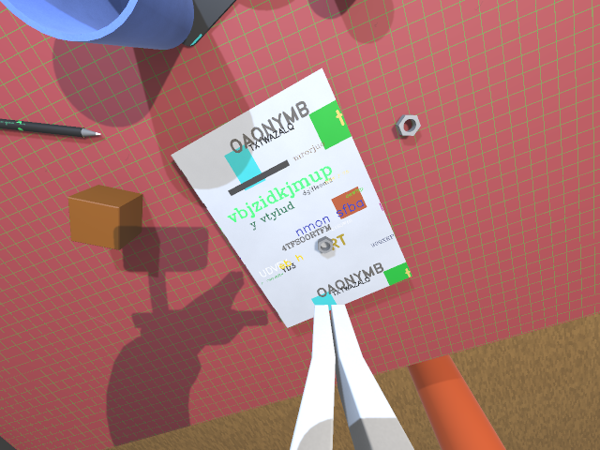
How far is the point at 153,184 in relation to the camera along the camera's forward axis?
270mm

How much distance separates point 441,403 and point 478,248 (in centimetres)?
35.3

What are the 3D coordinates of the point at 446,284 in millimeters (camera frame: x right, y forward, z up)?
(156, 312, -63)

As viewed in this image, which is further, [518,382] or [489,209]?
[518,382]

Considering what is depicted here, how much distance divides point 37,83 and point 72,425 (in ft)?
1.398

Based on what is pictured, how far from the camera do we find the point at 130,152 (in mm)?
259

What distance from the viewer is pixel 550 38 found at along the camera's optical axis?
227 millimetres

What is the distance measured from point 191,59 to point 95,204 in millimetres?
139

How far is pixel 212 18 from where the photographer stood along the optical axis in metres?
0.219

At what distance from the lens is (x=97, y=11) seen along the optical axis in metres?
0.190

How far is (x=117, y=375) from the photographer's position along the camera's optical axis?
1.184ft

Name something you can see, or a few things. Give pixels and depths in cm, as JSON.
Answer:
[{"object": "block", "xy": [105, 217], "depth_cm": 23.9}, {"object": "nut", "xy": [328, 247], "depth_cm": 26.5}, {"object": "pen", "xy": [46, 128], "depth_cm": 24.4}, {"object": "book", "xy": [296, 201], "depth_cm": 25.2}]

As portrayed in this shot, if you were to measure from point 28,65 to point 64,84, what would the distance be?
0.091ft

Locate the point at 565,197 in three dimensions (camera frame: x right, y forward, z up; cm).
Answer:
(25.0, 27.5, 2.6)

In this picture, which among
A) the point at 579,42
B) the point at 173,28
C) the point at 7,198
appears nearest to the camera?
the point at 173,28

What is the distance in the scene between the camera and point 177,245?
0.293 meters

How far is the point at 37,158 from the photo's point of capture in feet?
0.855
